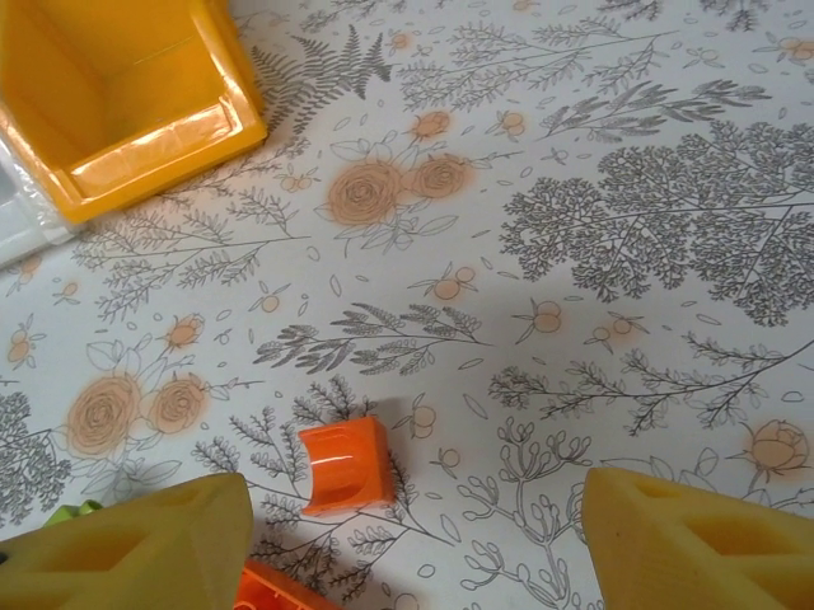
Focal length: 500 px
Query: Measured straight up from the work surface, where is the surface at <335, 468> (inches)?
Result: 0.6
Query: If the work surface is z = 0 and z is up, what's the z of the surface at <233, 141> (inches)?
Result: 1.1
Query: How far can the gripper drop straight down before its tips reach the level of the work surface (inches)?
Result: 4.2
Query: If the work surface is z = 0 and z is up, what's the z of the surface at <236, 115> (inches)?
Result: 1.5
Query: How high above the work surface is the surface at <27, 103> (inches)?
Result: 2.4
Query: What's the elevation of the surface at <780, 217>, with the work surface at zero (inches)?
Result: 0.0
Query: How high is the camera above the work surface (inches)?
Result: 8.0
